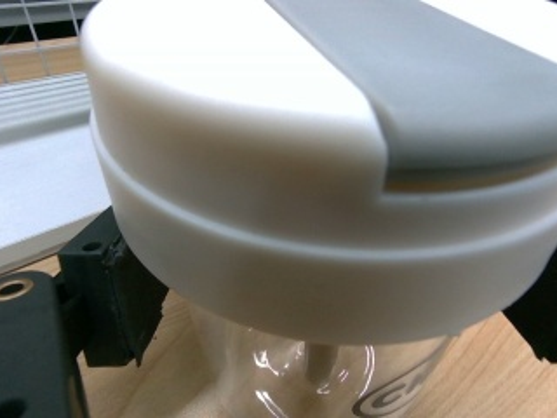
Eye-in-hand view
Is the white lid @ (279, 175) less than 3 centimeters out from the lens? (yes/no)
no
Verify: the spot at pixel (33, 166) has smaller depth from the camera than the spot at pixel (538, 399). (yes/no)
no
Looking at this photo, is the spot at pixel (122, 283) farther from the camera than the spot at pixel (72, 121)? (yes/no)
no
Length of the straight line joining the spot at pixel (122, 283) and the white lid @ (279, 175), in centimetres?
approx. 4.7 centimeters
How far does the camera sit from the spot at pixel (103, 317), in centimetres?
approx. 7.6 centimeters
Work out how far the spot at pixel (556, 303) is from the camera's viewpoint. [centimetres]
approx. 7.5 centimeters
what is distance of the spot at pixel (107, 316) to the camera
[centimetres]
approx. 7.6 centimeters
